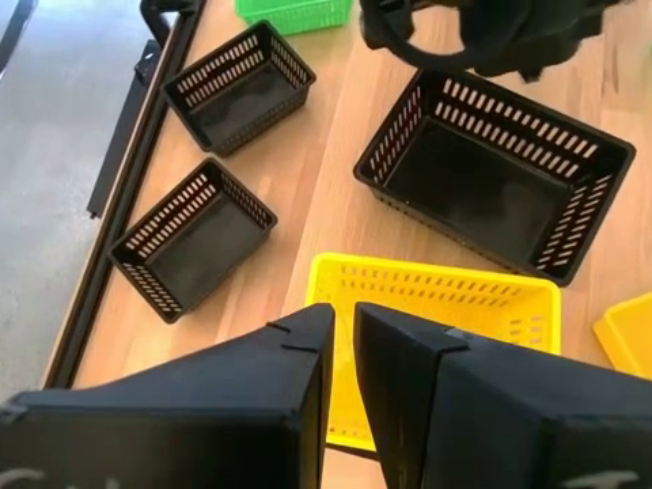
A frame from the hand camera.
### How wide is the black basket at (485, 163) from the gripper's point of view in mm?
113

### Longest visible extent of the black basket at (485, 163) in mm?
160

### How far into the scene is the yellow basket at (500, 306), counting from the camera in mm?
303

### How far back from the lens is the black basket at (485, 163) in mm?
358

